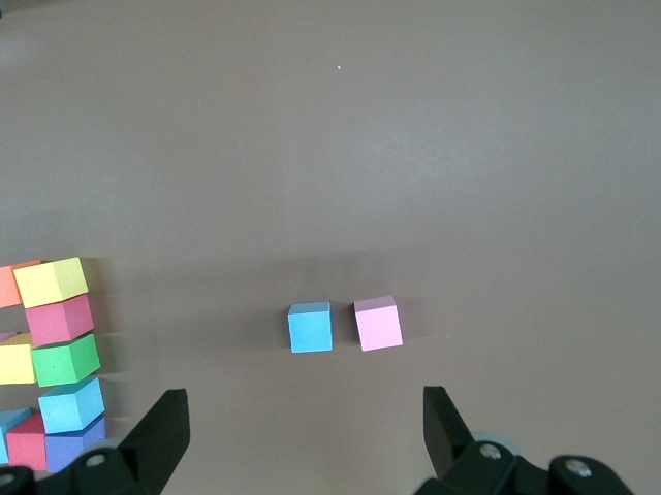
If the image were rotated 180 degrees in its own plane, which side of the blue block seen at (311, 334) would the pink block seen at (60, 322) be on, left or right?
right
From the camera, which is not to the left of the other, the green block seen at (60, 363) or the blue block seen at (311, 334)?
the blue block
If the photo is rotated 90 degrees clockwise, which ends up farther left: the yellow block seen at (52, 283) or the green block seen at (60, 363)?
the green block
